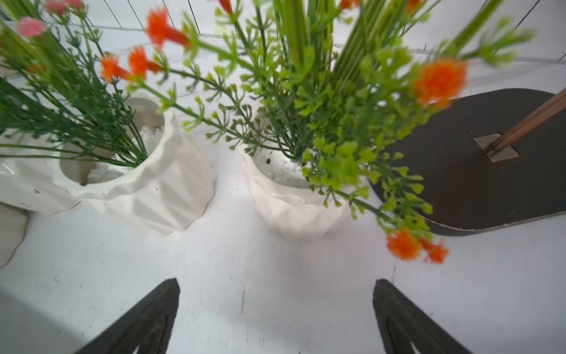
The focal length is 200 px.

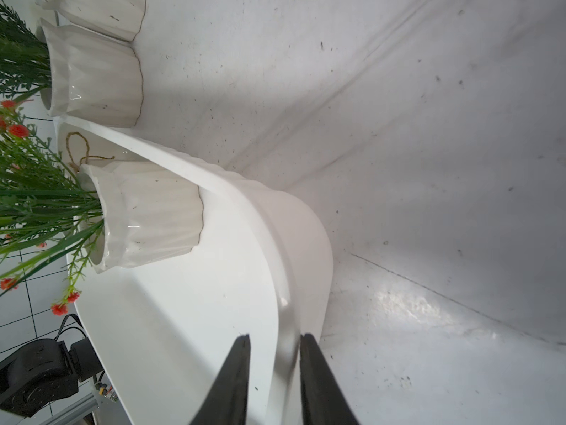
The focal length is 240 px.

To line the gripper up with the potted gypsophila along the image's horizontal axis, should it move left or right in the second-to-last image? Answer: Left
